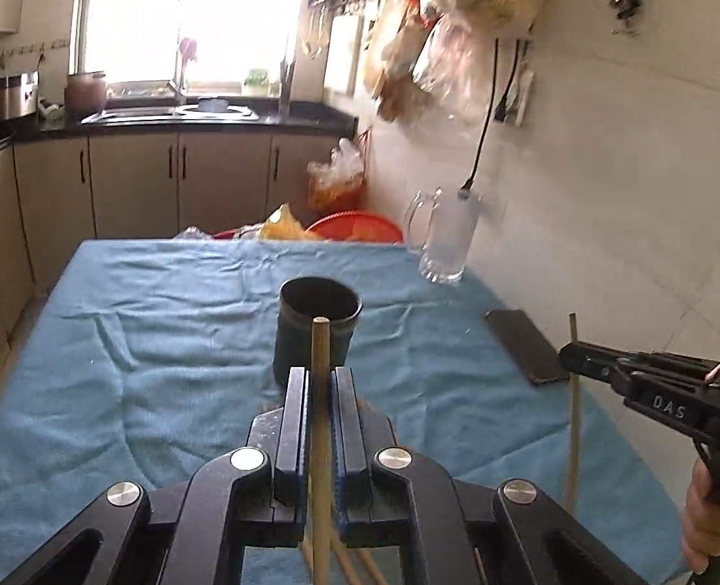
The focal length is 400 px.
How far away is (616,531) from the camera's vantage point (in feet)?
0.972

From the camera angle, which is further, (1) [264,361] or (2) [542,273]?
(2) [542,273]

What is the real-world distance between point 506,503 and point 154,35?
7.430 ft

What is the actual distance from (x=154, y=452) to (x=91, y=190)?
4.734 feet

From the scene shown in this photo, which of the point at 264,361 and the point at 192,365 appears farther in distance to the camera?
the point at 264,361

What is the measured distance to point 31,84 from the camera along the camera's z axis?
106.4cm

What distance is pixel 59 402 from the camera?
1.015 feet

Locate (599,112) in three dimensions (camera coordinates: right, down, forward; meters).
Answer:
(0.415, -0.296, 0.546)

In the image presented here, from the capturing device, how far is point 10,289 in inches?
45.30

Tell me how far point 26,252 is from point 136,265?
1338mm

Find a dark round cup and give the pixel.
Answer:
(297, 346)

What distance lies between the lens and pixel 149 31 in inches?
59.99

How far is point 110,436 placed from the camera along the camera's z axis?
0.301 meters

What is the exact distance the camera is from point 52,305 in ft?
1.386

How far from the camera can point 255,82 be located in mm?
1824

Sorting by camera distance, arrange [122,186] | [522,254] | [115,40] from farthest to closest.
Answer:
[115,40]
[122,186]
[522,254]

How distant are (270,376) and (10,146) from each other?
5.088ft

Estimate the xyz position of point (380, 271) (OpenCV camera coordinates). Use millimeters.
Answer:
(35, -35, 688)
